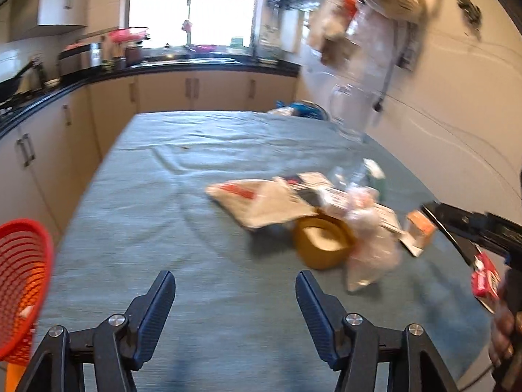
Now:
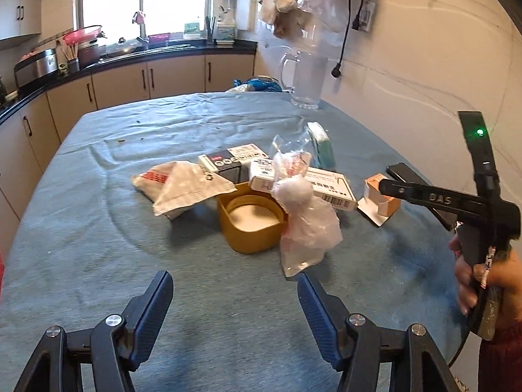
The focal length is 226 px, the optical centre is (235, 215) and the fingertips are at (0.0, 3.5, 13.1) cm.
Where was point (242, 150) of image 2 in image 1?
[310, 177]
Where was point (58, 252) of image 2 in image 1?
[127, 248]
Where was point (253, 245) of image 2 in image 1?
[326, 262]
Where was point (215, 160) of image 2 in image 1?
[291, 184]
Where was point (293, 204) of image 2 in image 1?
[364, 232]
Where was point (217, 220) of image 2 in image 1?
[290, 237]
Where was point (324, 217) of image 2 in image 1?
[387, 244]
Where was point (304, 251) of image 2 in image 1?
[368, 270]
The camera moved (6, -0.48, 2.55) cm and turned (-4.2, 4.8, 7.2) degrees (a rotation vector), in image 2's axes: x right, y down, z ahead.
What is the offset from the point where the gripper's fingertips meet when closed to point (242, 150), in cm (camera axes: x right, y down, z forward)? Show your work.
Match in image 1: (310, 177)
Lens distortion: too large to triangulate
Depth by eye ≈ 26.2 cm
Right of the camera ≈ 0.8 cm
Down from the camera ≈ -7.8 cm
Offset = (right, down, depth) - fingertips = (0.8, -7.8, 26.2) - (0.0, 3.5, 13.1) = (0.8, -11.3, 13.1) cm
Would the fingertips close on that exact spot? no
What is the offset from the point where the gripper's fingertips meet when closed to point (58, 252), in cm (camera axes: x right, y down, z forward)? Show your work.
Match in image 1: (127, 248)
Lens distortion: too large to triangulate
Depth by eye ≈ 17.7 cm
Right of the camera ≈ -18.3 cm
Down from the camera ≈ 3.8 cm
Offset = (right, down, depth) - fingertips = (-18.3, 3.8, 17.7) - (0.0, 3.5, 13.1) = (-18.3, 0.3, 4.6) cm
Would the fingertips close on that exact spot? no
